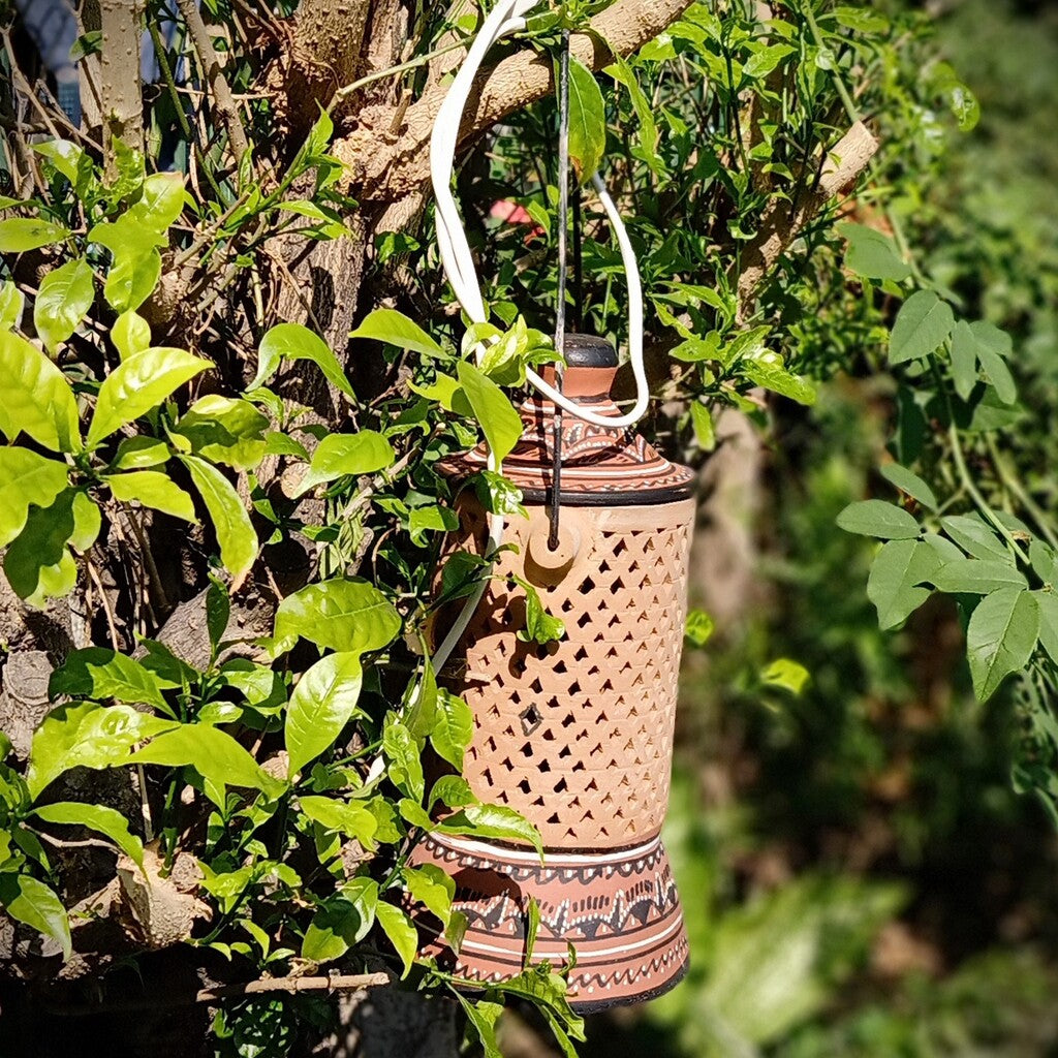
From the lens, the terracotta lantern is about 913 millimetres away.
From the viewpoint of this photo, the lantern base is 915 millimetres away.
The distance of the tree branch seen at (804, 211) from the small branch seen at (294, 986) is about 477 millimetres.
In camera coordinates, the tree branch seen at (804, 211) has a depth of 1008 millimetres.
